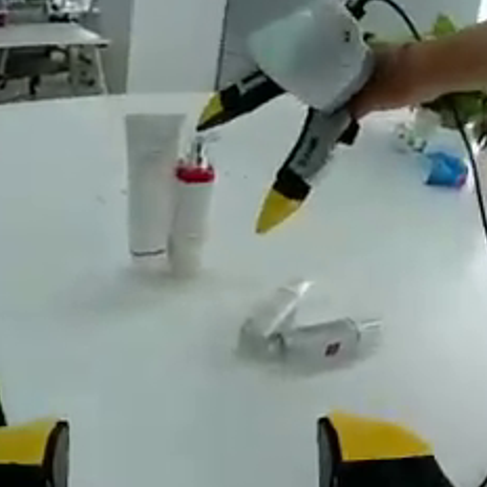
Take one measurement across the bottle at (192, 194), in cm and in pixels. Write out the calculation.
True size: about 15.6 cm
Endpoints: (185, 276), (198, 138)
Size in the image = sqrt((198 - 185)^2 + (276 - 138)^2) = 139 px
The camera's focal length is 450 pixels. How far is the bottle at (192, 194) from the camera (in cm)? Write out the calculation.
Distance = focal length * true size / size in the image = 450 * 15.6 / 139 = 50.5 cm
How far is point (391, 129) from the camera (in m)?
1.271
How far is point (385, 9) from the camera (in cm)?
243.1
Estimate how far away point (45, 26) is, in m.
2.936
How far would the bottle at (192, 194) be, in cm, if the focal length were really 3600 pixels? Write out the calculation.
Distance = focal length * true size / size in the image = 3600 * 15.6 / 139 = 404.0 cm
